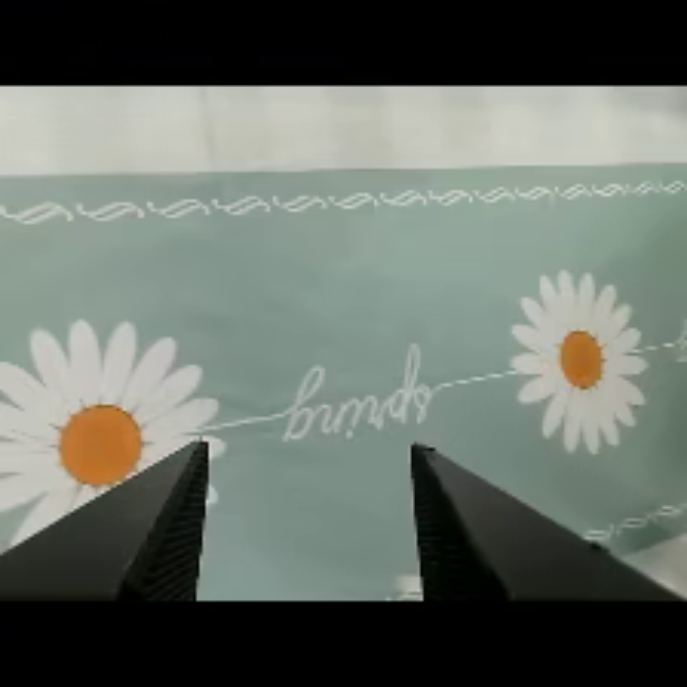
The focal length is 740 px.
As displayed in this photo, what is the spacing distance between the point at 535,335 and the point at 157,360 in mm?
245

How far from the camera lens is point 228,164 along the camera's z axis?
393 millimetres

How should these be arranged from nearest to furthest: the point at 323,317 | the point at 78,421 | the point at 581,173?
the point at 78,421 < the point at 323,317 < the point at 581,173

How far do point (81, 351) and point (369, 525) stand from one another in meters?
0.178

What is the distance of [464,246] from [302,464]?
0.569 feet

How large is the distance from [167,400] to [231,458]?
0.044 metres

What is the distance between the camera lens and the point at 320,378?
40.1 cm

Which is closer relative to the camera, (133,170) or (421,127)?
(133,170)

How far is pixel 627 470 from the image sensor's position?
495 mm

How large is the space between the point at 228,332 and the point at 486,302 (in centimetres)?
17.2

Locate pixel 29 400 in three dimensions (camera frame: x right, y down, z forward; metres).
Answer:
(-0.131, 0.020, 0.332)

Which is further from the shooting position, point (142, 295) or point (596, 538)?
point (596, 538)

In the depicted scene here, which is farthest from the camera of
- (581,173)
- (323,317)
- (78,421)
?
(581,173)

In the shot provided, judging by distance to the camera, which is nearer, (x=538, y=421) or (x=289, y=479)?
(x=289, y=479)

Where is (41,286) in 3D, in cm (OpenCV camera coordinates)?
(-12.9, -3.2, 34.2)

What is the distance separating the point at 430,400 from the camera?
16.98 inches

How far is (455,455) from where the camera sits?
43.4 centimetres

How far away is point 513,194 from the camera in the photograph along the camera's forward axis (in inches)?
18.92

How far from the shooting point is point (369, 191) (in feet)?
1.414

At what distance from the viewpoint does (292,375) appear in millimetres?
394

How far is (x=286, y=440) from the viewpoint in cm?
38.7

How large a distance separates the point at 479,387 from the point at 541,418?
0.167ft

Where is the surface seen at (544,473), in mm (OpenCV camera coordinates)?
(141, 74, 463)
